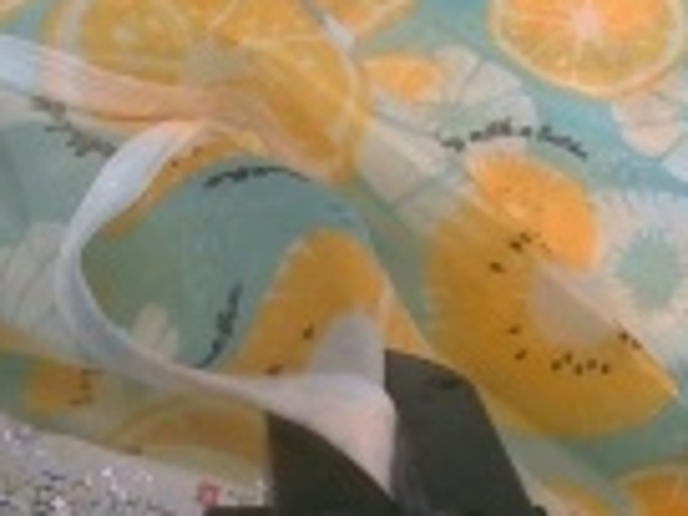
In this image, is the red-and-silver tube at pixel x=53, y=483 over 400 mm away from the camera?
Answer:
No.
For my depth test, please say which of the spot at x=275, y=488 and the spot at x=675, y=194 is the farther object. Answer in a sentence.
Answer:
Between the spot at x=275, y=488 and the spot at x=675, y=194, the greater distance from the camera belongs to the spot at x=675, y=194.
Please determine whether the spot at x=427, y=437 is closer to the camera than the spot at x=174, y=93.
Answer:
Yes.
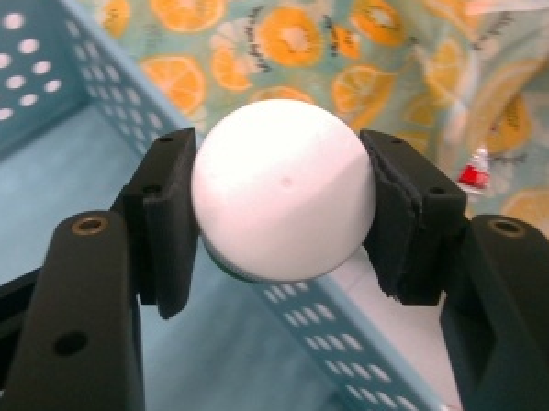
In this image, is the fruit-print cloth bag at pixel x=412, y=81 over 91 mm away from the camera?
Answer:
Yes.
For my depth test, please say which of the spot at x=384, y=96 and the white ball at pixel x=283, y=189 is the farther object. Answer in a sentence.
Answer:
Between the spot at x=384, y=96 and the white ball at pixel x=283, y=189, the greater distance from the camera belongs to the spot at x=384, y=96.
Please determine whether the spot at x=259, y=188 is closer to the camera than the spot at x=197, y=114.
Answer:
Yes.
